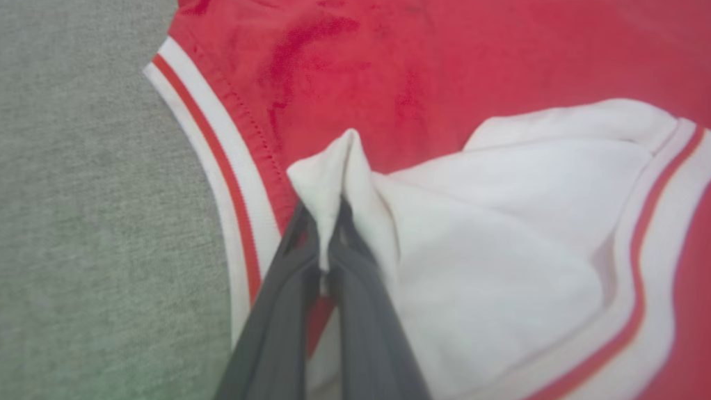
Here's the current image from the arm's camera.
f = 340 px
Camera distance of the spot at pixel x=17, y=76?
[1] 20 centimetres [2] 3 centimetres [3] 11 centimetres [4] 6 centimetres
[3]
Compute the norm of the vector from the spot at pixel x=357, y=60 to the spot at pixel x=9, y=245.
[1] 56 centimetres [2] 28 centimetres [3] 14 centimetres [4] 113 centimetres
[3]
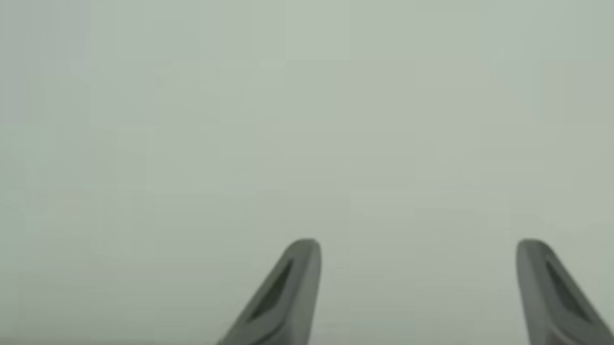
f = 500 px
Camera distance of the spot at pixel x=195, y=254?
[1] 185 centimetres [2] 119 centimetres [3] 77 centimetres [4] 286 centimetres
[3]
Compute the norm of the vector from the spot at pixel x=155, y=60 to the spot at pixel x=560, y=298.
[1] 41 centimetres [2] 72 centimetres
[2]
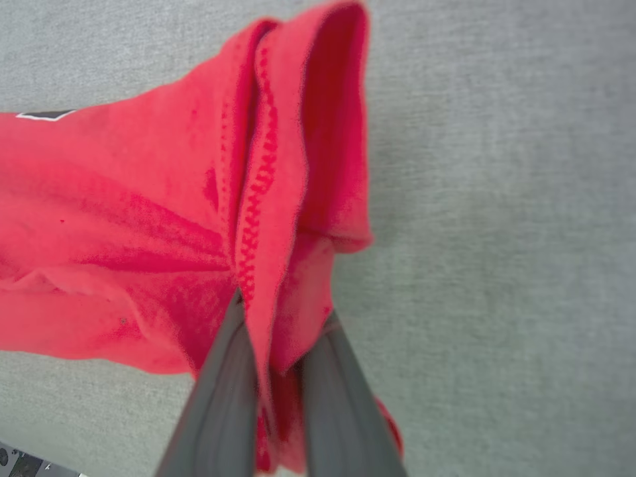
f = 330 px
Camera distance of the spot at pixel x=593, y=352?
[1] 53 centimetres [2] 11 centimetres [3] 24 centimetres
[2]
Compute the norm of the vector from the spot at pixel x=31, y=78 to the spot at pixel x=138, y=168.
[1] 11 centimetres [2] 5 centimetres
[1]
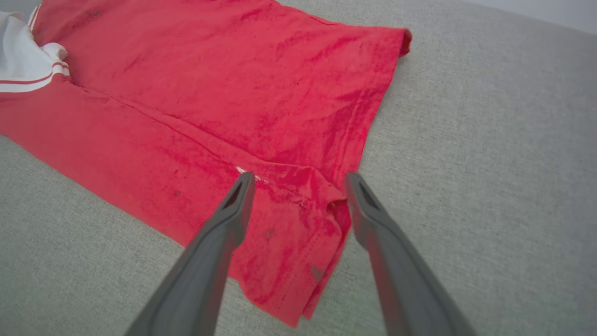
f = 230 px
Camera distance of the spot at pixel x=525, y=320?
[1] 21 centimetres [2] 13 centimetres
[2]
Compute the norm of the vector from the spot at pixel x=235, y=118 to the spot at pixel x=542, y=227.
[1] 8 centimetres [2] 5 centimetres [3] 14 centimetres [4] 24 centimetres
[4]
